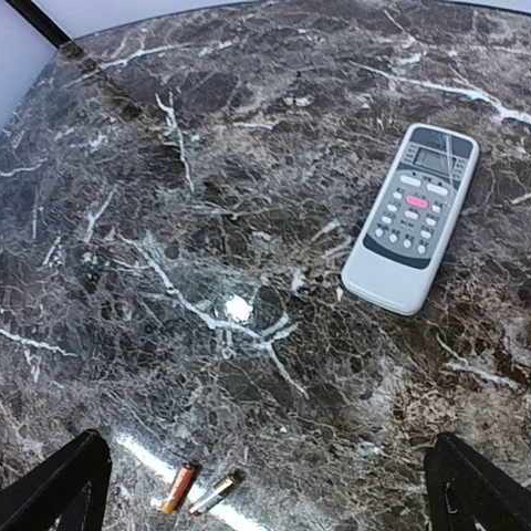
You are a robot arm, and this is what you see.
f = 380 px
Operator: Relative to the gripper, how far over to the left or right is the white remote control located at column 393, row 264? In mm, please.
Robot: 74 millimeters to the right
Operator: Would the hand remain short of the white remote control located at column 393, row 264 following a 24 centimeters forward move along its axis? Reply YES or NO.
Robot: NO
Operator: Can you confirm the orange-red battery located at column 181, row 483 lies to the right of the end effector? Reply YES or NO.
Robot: NO
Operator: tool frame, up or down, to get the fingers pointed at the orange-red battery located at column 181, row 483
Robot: down
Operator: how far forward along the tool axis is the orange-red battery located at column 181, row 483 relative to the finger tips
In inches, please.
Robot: 3.2 inches
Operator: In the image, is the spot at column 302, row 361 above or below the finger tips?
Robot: above
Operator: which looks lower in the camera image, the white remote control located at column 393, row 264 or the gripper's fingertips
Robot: the gripper's fingertips
